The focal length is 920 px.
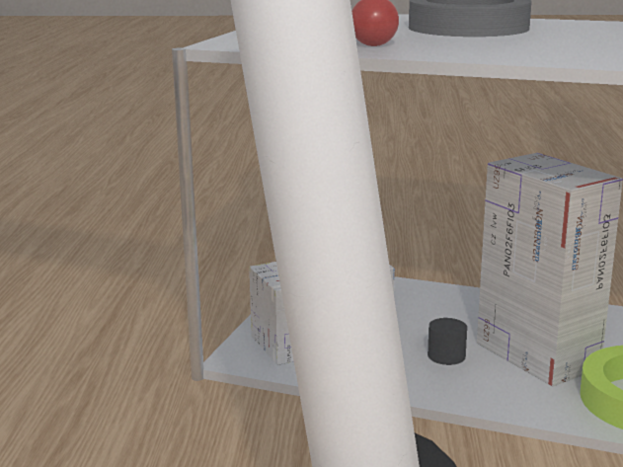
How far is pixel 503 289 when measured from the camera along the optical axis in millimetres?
805

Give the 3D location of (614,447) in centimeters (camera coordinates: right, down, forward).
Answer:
(23.0, 16.3, 69.9)

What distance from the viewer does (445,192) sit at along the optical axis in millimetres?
1312

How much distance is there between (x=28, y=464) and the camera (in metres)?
0.691

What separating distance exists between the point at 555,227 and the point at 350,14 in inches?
16.34

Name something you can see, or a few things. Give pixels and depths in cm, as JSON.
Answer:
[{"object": "ball", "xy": [374, 21], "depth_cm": 69.1}, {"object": "box", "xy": [547, 264], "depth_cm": 75.3}]

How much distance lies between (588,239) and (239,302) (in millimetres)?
377

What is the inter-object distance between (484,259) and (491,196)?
0.059 m

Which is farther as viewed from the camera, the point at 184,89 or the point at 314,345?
the point at 184,89

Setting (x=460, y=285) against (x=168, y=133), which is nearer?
(x=460, y=285)

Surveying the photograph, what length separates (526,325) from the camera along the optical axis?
2.585 feet

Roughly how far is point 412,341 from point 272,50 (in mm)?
538

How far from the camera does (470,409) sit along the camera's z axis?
74.4 centimetres

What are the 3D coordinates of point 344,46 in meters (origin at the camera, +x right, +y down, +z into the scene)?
(0.013, -0.075, 0.366)

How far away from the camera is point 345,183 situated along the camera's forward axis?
1.220ft

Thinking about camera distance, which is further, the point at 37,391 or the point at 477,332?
the point at 477,332

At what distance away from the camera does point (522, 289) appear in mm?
784

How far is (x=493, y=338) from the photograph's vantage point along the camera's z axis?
829mm
